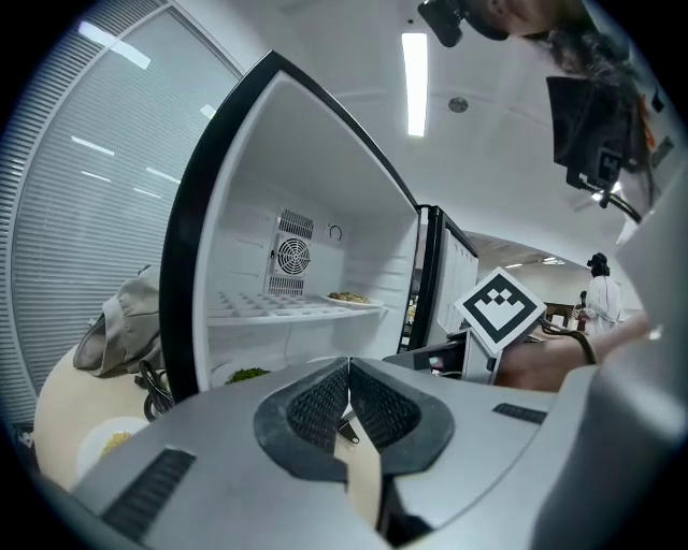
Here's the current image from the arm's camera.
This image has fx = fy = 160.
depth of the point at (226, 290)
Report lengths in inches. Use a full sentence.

The point at (226, 290) has a depth from the camera of 10.1 inches.

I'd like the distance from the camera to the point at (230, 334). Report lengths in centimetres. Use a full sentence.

Seen from the camera, the point at (230, 334) lies at a depth of 26.6 centimetres.

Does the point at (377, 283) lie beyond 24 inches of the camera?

No

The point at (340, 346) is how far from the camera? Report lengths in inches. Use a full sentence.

The camera is separated from the point at (340, 346) by 18.0 inches.

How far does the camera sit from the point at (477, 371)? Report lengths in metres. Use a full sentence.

Looking through the camera, the point at (477, 371) is about 0.101 metres away.

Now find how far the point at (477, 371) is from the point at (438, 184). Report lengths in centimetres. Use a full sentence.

distance from the point at (438, 184) to the point at (477, 371) is roughly 300.5 centimetres

